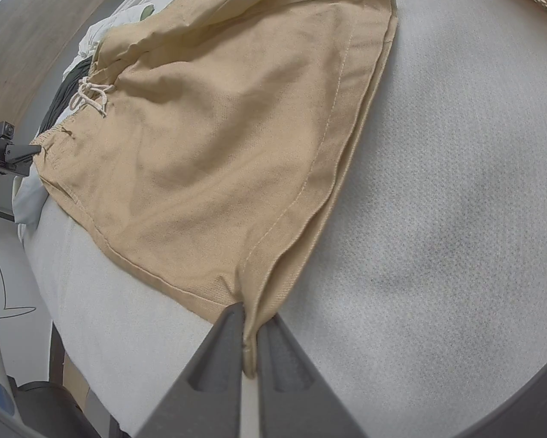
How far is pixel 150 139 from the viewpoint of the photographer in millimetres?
162

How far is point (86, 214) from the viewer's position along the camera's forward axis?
184 mm

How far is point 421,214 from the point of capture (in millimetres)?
80

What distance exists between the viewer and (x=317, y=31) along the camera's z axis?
0.114m

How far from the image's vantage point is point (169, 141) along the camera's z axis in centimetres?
15.0

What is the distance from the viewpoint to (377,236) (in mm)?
86

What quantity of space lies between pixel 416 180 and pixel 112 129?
29.2 centimetres

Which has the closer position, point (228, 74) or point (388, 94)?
point (388, 94)

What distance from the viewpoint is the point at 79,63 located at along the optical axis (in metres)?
0.343

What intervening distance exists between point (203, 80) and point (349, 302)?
16.3 cm

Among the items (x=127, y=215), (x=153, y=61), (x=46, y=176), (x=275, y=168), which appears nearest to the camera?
(x=275, y=168)

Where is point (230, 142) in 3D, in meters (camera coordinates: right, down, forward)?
(-0.026, -0.046, 0.127)

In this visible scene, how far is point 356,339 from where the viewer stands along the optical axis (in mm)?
81

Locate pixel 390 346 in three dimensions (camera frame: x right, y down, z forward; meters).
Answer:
(0.045, 0.049, 0.076)

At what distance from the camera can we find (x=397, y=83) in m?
0.092

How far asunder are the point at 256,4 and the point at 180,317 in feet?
0.802

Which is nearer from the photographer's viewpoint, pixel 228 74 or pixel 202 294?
pixel 202 294

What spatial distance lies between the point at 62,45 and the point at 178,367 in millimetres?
1192

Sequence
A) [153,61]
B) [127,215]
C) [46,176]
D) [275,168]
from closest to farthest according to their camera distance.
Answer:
[275,168] → [127,215] → [153,61] → [46,176]

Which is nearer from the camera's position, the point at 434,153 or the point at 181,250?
the point at 434,153

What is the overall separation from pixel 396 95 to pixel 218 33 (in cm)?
16.8

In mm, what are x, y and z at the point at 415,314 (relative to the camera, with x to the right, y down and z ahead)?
(54, 37, 74)

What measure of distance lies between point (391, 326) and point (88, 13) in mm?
1348
